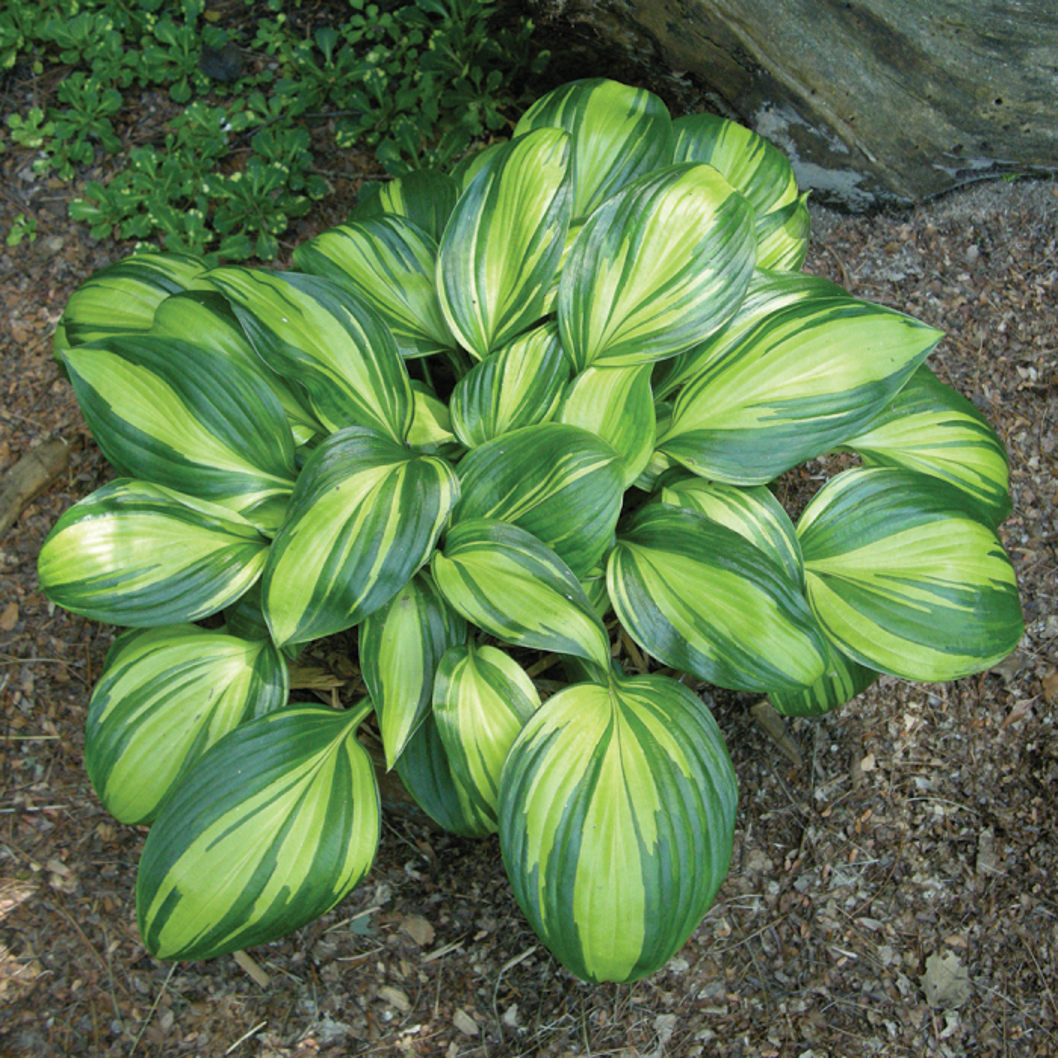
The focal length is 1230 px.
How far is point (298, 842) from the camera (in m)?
0.80
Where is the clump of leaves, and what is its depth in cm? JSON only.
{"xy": [508, 526], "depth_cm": 81.2}
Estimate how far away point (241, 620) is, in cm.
91.5
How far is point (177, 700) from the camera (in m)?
0.85
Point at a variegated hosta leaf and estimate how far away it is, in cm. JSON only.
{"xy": [618, 824], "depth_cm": 75.7}
